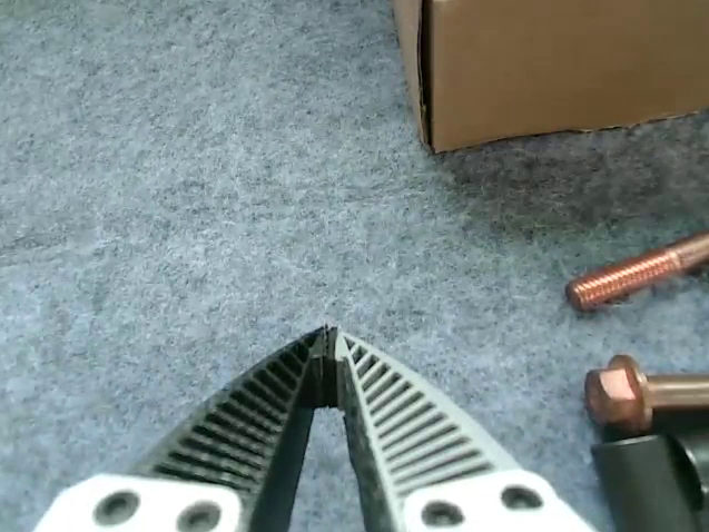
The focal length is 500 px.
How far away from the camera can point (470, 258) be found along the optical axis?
0.15 meters

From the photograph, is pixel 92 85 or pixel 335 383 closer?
pixel 335 383

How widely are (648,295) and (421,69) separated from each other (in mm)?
88

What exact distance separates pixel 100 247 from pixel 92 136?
4.1 centimetres

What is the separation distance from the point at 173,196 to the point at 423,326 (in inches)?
3.47

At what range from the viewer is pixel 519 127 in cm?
15.7

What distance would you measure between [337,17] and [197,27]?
5.1 cm

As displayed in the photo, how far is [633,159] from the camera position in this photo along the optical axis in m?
0.15

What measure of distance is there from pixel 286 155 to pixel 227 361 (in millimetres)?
67

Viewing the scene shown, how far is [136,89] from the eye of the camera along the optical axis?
0.17m

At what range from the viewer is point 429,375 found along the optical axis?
0.455 feet

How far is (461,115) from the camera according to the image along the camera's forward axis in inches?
5.82

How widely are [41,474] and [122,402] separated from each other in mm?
28

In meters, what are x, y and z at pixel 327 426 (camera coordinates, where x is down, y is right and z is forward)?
(0.043, -0.007, 0.135)

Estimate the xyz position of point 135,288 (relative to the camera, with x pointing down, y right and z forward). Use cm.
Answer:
(0.7, -6.6, 15.2)

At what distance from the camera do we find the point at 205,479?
79 millimetres

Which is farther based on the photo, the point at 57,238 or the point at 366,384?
the point at 57,238

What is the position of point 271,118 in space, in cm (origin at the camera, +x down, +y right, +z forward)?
(-4.9, -2.8, 16.7)

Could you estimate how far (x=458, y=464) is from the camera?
0.08m

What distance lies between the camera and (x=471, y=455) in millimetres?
86
